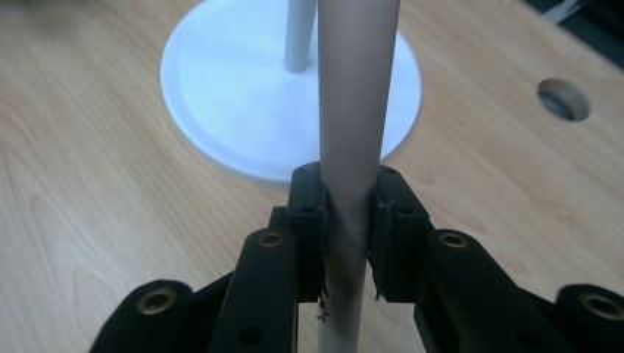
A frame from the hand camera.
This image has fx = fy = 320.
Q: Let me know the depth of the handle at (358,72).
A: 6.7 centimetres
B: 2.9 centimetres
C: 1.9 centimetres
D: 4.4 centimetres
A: A
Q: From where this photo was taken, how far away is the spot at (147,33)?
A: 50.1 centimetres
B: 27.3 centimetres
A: B
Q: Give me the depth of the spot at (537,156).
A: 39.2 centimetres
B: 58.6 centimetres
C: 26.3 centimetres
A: C
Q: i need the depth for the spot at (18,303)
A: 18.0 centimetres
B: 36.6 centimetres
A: A
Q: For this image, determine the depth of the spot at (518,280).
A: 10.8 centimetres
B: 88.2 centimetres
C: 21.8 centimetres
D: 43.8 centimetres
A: C
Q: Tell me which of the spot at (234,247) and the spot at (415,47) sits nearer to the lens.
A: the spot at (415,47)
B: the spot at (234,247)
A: B
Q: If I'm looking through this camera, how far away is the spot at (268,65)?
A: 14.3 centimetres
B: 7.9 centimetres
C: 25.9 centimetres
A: C
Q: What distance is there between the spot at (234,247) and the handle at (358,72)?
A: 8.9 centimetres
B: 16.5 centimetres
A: B
